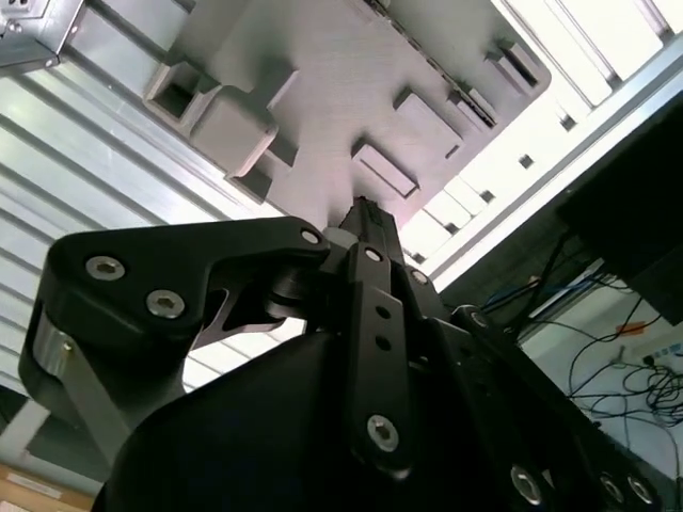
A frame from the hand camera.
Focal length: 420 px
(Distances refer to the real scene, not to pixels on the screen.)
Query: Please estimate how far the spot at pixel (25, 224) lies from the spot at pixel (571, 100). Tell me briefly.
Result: About 18.0in.
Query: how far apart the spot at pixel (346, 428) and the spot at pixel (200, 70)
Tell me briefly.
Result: Approximately 11.4in.
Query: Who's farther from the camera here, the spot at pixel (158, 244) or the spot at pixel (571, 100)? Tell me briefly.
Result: Farther: the spot at pixel (571, 100)
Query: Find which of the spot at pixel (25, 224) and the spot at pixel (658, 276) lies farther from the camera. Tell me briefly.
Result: It would be the spot at pixel (658, 276).
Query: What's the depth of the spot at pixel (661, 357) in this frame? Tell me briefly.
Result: 53.3in.
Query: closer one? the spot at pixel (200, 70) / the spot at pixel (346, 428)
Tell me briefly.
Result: The spot at pixel (346, 428) is the nearer one.
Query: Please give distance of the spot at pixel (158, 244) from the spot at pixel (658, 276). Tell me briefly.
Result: roughly 45.7in
